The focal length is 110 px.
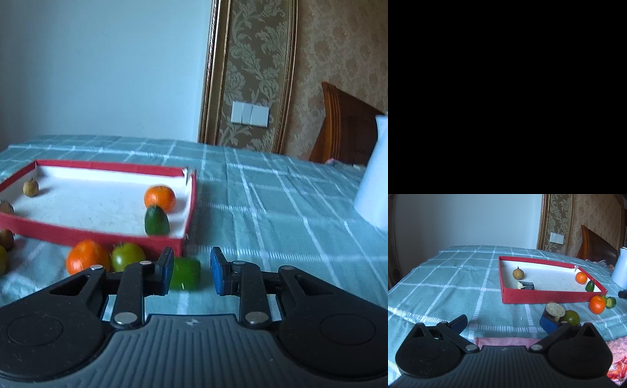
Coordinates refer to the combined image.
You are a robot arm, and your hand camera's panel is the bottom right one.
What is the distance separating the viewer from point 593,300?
0.193 metres

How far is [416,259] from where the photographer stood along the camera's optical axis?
27.30 inches

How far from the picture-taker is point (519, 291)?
18.8cm

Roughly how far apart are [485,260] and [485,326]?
0.299m

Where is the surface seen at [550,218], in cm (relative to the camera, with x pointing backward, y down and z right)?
(-75.2, -59.9, 39.5)

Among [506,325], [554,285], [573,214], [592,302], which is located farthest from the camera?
[573,214]

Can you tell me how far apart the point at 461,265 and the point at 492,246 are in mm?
336

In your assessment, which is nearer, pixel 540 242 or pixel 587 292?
pixel 587 292

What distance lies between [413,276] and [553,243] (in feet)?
3.394

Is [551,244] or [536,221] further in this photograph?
[551,244]

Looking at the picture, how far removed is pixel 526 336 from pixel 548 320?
2.03 inches

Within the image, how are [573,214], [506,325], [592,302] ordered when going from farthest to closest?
[573,214]
[592,302]
[506,325]

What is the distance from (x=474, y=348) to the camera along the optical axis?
61 millimetres

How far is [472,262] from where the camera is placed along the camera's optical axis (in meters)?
0.381

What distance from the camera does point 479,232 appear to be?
764 millimetres

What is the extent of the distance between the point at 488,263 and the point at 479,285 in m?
0.149

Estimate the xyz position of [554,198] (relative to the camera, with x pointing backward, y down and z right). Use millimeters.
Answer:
(-653, -778, 434)

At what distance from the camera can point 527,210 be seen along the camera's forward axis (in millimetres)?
750

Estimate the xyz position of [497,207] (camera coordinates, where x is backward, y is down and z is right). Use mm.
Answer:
(-687, -623, -47)

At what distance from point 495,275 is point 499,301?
0.109 metres

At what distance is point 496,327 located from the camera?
0.523 feet

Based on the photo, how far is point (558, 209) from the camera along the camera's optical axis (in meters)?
0.721

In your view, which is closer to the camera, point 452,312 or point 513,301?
point 452,312
